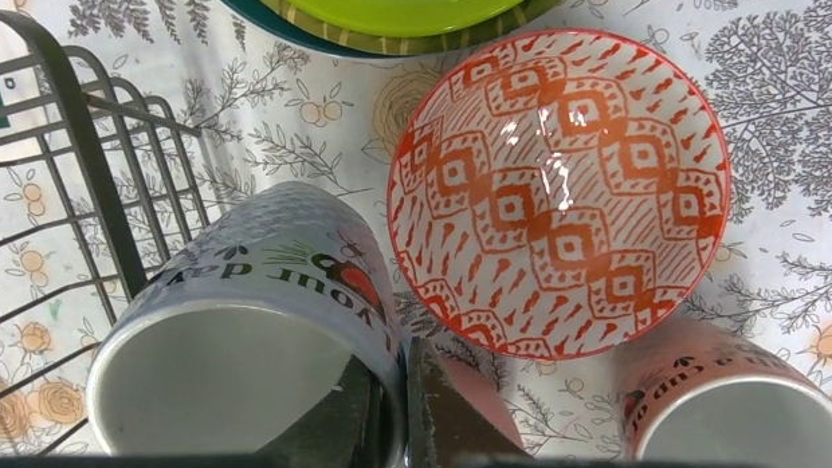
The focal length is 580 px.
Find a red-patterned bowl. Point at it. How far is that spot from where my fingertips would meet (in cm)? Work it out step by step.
Where the fingertips would meet: at (395, 350), depth ≈ 14.9 cm
Red-patterned bowl: at (561, 170), depth ≈ 24.4 cm
Ahead = object depth - fingertip depth = 24.4 - 14.9 = 9.5 cm
Right of the fingertips ≈ 6.9 cm
Down from the fingertips ≈ -6.4 cm
Straight-line distance = √(ahead² + right² + down²) = √(9.5² + 6.9² + (-6.4)²) = 13.4 cm
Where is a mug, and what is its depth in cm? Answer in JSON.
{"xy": [789, 433], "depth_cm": 19.8}
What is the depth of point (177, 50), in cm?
25.8
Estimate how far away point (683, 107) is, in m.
0.19
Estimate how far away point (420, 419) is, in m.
0.09
